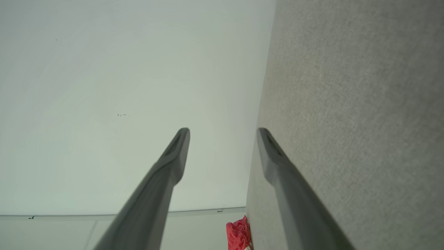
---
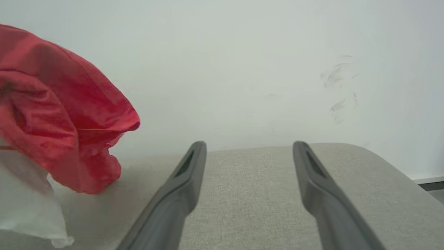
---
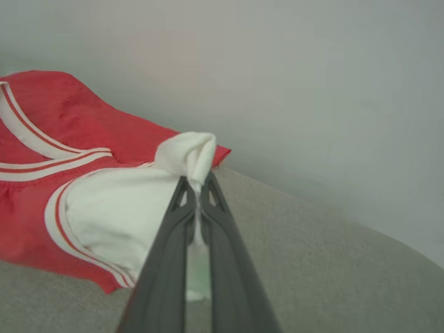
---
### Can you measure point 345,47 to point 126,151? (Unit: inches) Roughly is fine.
12

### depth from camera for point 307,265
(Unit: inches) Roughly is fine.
9

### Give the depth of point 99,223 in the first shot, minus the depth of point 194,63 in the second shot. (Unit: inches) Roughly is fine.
14

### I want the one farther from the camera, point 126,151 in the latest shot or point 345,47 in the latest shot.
point 345,47 in the latest shot

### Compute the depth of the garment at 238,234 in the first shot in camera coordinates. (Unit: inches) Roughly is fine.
22

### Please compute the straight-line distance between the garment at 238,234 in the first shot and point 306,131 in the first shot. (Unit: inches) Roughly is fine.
20

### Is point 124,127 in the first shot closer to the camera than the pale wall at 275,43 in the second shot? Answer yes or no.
no

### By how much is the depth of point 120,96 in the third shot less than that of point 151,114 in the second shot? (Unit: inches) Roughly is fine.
8

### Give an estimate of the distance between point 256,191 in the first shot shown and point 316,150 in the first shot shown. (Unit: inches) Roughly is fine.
12

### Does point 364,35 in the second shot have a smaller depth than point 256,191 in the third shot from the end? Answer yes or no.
no

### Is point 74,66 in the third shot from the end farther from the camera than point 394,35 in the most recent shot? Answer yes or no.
yes

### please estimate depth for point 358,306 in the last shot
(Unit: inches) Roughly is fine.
9

